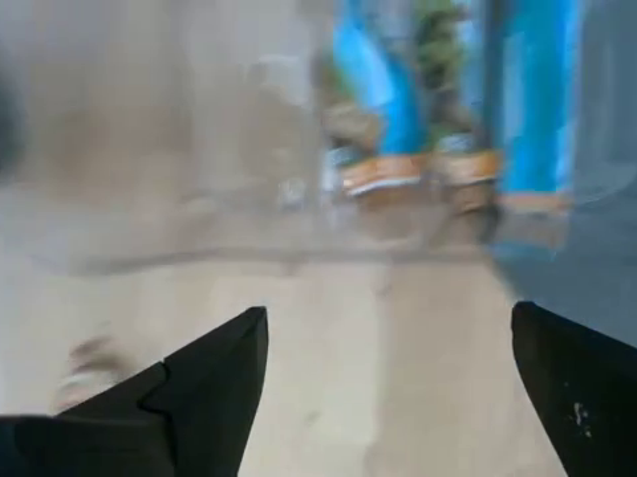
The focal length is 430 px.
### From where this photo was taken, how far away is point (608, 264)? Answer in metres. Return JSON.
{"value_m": 0.212}

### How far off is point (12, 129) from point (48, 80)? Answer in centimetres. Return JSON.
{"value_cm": 3.5}

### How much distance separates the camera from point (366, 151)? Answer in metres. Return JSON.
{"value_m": 0.219}

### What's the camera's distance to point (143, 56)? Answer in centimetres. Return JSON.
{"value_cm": 23.0}

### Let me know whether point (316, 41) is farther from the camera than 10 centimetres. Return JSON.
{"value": true}

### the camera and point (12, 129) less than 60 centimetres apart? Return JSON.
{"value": true}

